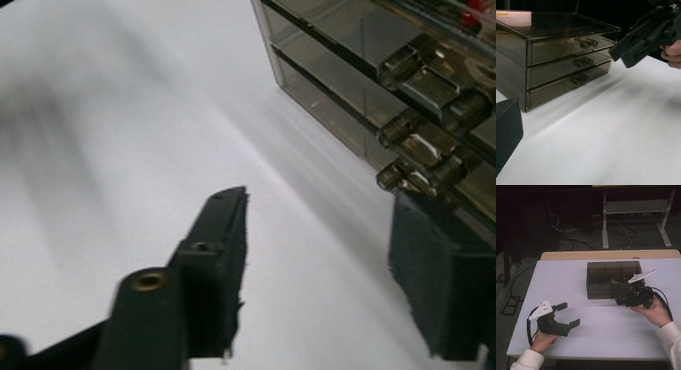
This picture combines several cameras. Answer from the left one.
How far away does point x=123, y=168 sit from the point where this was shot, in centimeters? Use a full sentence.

Relative to the camera, point x=123, y=168 sits at a depth of 25.2 cm.

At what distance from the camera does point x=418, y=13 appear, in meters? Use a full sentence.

The range from the camera to point x=418, y=13 is 0.101 m.

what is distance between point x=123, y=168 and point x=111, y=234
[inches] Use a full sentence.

In the real scene, point x=123, y=168 and point x=111, y=234 are separated by 1.8 in, point to point.

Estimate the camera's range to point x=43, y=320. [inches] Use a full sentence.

Point x=43, y=320 appears at a camera distance of 8.4 in.

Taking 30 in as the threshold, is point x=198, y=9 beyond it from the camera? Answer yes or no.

No.

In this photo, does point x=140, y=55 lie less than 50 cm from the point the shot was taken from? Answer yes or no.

Yes.

